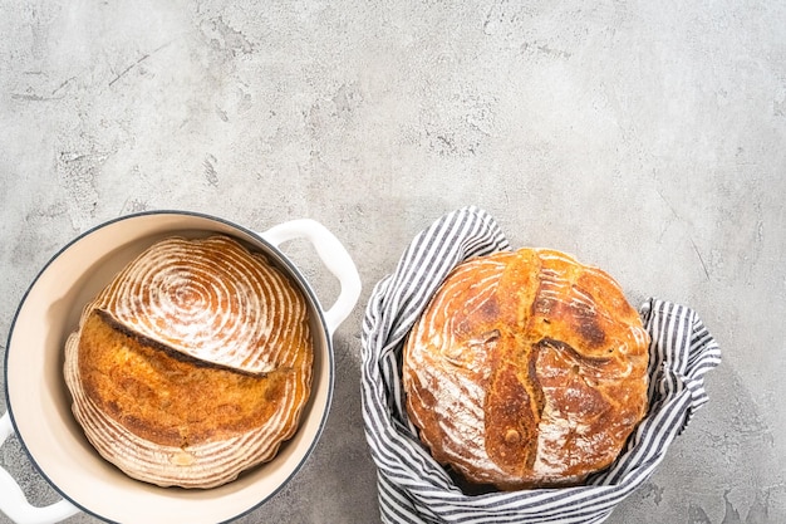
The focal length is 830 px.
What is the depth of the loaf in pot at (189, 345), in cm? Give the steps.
Edges: (187, 237), (187, 488)
Actual span ≈ 28.6 cm
Span in pixels = 488 - 237 = 251 px
Depth = focal length · actual span / span in pixels = 830 · 28.6 / 251 = 94.6 cm
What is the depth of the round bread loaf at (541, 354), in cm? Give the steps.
Edges: (401, 368), (648, 368)
Actual span ≈ 27.9 cm
Span in pixels = 648 - 401 = 247 px
Depth = focal length · actual span / span in pixels = 830 · 27.9 / 247 = 93.8 cm
